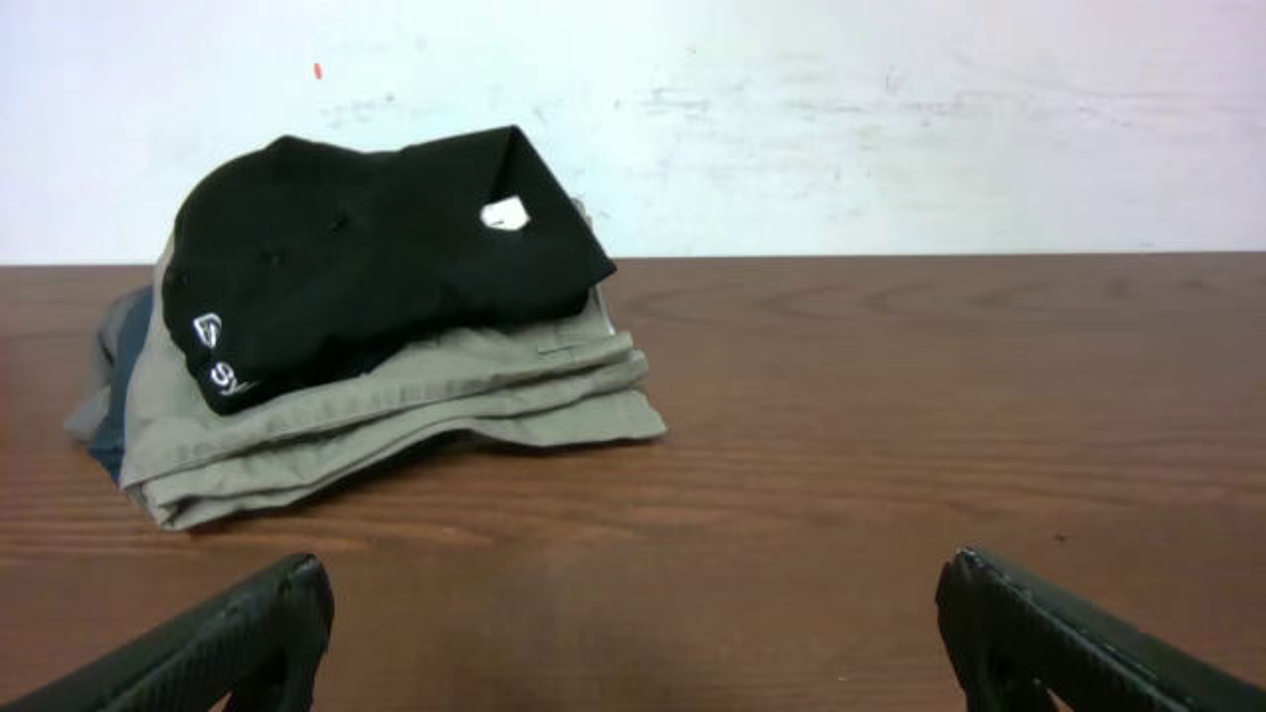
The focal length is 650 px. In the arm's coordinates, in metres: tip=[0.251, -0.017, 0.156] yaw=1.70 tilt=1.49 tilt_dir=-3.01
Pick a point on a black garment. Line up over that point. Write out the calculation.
Black garment: pixel (341, 256)
Spot straight below the gripper: below the picture
Error right in the picture ≈ -0.153 m
Error up in the picture ≈ 0.250 m
Picture right, in the arm's axes = (cos(yaw), sin(yaw)) = (cos(1.70), sin(1.70)) = (-0.129, 0.992)
Picture up, in the arm's axes = (-sin(yaw), cos(yaw)) = (-0.992, -0.129)
Move = error right × picture right + error up × picture up = -0.153 × (-0.129, 0.992) + 0.250 × (-0.992, -0.129) = (-0.228, -0.184) m
Target = tip + move = (0.251, -0.017) + (-0.228, -0.184) = (0.023, -0.201) m
Length of the move = √((-0.228)² + (-0.184)²) = 0.293 m
Lined up before the move (within 0.02 m)? 0.293 ≥ 0.02, so no
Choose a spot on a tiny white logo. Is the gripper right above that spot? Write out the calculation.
Tiny white logo: pixel (208, 323)
Spot straight below the gripper: below the picture
Error right in the picture ≈ -0.206 m
Error up in the picture ≈ 0.209 m
Picture right, in the arm's axes = (cos(yaw), sin(yaw)) = (cos(1.70), sin(1.70)) = (-0.129, 0.992)
Picture up, in the arm's axes = (-sin(yaw), cos(yaw)) = (-0.992, -0.129)
Move = error right × picture right + error up × picture up = -0.206 × (-0.129, 0.992) + 0.209 × (-0.992, -0.129) = (-0.181, -0.231) m
Target = tip + move = (0.251, -0.017) + (-0.181, -0.231) = (0.070, -0.248) m
Length of the move = √((-0.181)² + (-0.231)²) = 0.293 m
Lined up (within 0.02 m)? 0.293 ≥ 0.02, so no
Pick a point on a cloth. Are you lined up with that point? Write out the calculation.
Cloth: pixel (535, 384)
Spot straight below the gripper: below the picture
Error right in the picture ≈ -0.052 m
Error up in the picture ≈ 0.236 m
Picture right, in the arm's axes = (cos(yaw), sin(yaw)) = (cos(1.70), sin(1.70)) = (-0.129, 0.992)
Picture up, in the arm's axes = (-sin(yaw), cos(yaw)) = (-0.992, -0.129)
Move = error right × picture right + error up × picture up = -0.052 × (-0.129, 0.992) + 0.236 × (-0.992, -0.129) = (-0.227, -0.082) m
Target = tip + move = (0.251, -0.017) + (-0.227, -0.082) = (0.024, -0.099) m
Length of the move = √((-0.227)² + (-0.082)²) = 0.241 m
Lined up (within 0.02 m)? 0.241 ≥ 0.02, so no
